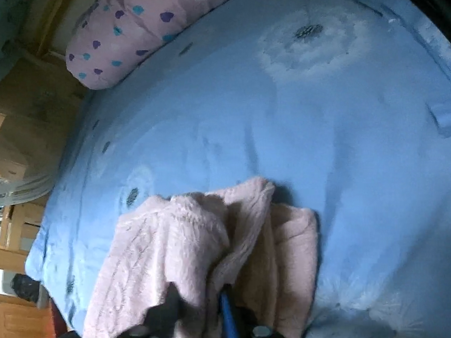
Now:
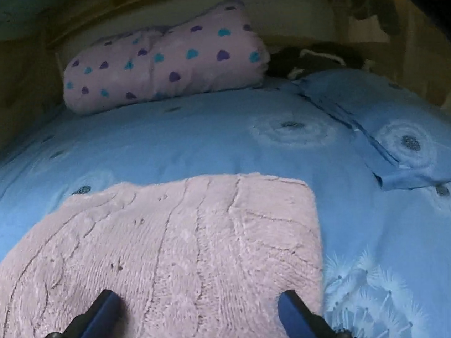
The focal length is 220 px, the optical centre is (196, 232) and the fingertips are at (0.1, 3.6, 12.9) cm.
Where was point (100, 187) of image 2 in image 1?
[144, 189]
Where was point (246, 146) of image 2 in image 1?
[257, 91]
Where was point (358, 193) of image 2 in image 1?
[406, 149]
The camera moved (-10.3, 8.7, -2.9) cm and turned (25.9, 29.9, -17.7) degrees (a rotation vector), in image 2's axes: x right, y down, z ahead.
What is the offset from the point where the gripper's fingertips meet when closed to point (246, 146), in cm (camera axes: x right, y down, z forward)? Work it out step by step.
Match in image 1: (257, 91)
Lens distortion: too large to triangulate
Depth ≈ 31.2 cm
Right of the camera ≈ 7.6 cm
Down from the camera ≈ -13.2 cm
From the fingertips = (right, down, depth) − fingertips = (7.6, -13.2, 31.2) − (0.1, 3.6, 12.9) = (7.5, -16.8, 18.3) cm
Between the fingers? no
